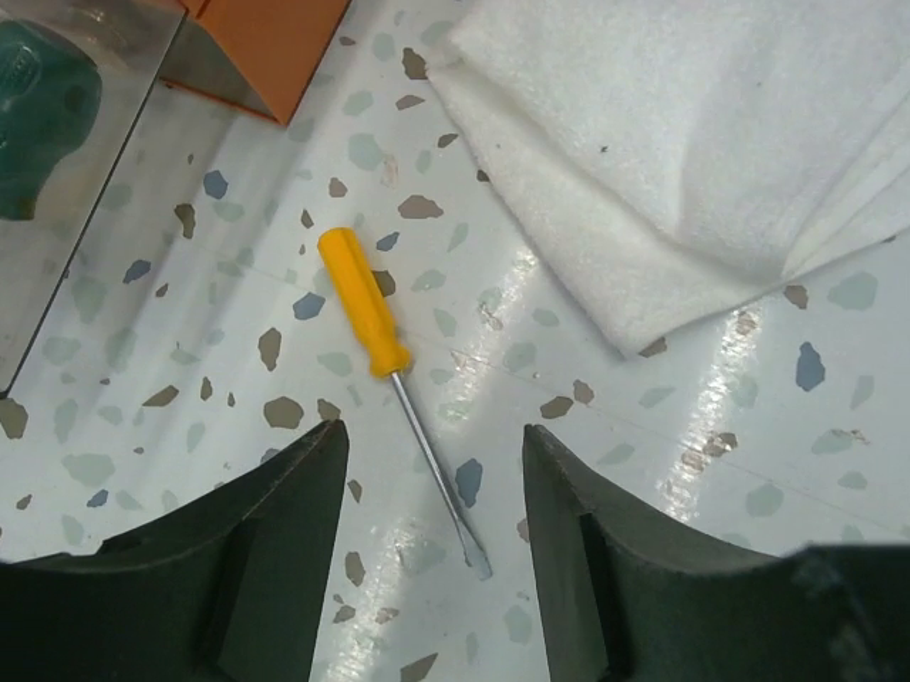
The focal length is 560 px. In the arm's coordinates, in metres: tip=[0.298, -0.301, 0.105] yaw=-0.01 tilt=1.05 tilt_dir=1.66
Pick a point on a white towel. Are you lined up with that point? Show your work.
White towel: at (690, 152)
Going straight down, the gripper lands at: (477, 444)
Error right in the picture ≈ 0.090 m
Error up in the picture ≈ 0.115 m
Picture right, in the arm's axes = (cos(yaw), sin(yaw)) = (cos(-0.01), sin(-0.01)) = (1.000, -0.010)
Picture up, in the arm's axes = (-sin(yaw), cos(yaw)) = (0.010, 1.000)
Move = error right × picture right + error up × picture up = 0.090 × (1.000, -0.010) + 0.115 × (0.010, 1.000) = (0.091, 0.114) m
Target = tip + move = (0.298, -0.301) + (0.091, 0.114) = (0.389, -0.187) m
Length of the move = √(0.091² + 0.114²) = 0.146 m
Lined up (within 0.02 m)? 0.146 ≥ 0.02, so no
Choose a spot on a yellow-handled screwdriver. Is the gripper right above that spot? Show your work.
Yellow-handled screwdriver: at (371, 318)
Going straight down, the gripper lands at: (477, 444)
Error right in the picture ≈ -0.042 m
Error up in the picture ≈ 0.052 m
Picture right, in the arm's axes = (cos(yaw), sin(yaw)) = (cos(-0.01), sin(-0.01)) = (1.000, -0.010)
Picture up, in the arm's axes = (-sin(yaw), cos(yaw)) = (0.010, 1.000)
Move = error right × picture right + error up × picture up = -0.042 × (1.000, -0.010) + 0.052 × (0.010, 1.000) = (-0.041, 0.052) m
Target = tip + move = (0.298, -0.301) + (-0.041, 0.052) = (0.257, -0.249) m
Length of the move = √((-0.041)² + 0.052²) = 0.066 m
Lined up (within 0.02 m)? 0.066 ≥ 0.02, so no
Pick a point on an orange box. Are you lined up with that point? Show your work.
Orange box: at (245, 53)
Going straight down, the gripper lands at: (477, 444)
Error right in the picture ≈ -0.088 m
Error up in the picture ≈ 0.155 m
Picture right, in the arm's axes = (cos(yaw), sin(yaw)) = (cos(-0.01), sin(-0.01)) = (1.000, -0.010)
Picture up, in the arm's axes = (-sin(yaw), cos(yaw)) = (0.010, 1.000)
Move = error right × picture right + error up × picture up = -0.088 × (1.000, -0.010) + 0.155 × (0.010, 1.000) = (-0.086, 0.156) m
Target = tip + move = (0.298, -0.301) + (-0.086, 0.156) = (0.212, -0.145) m
Length of the move = √((-0.086)² + 0.156²) = 0.178 m
Lined up (within 0.02 m)? 0.178 ≥ 0.02, so no
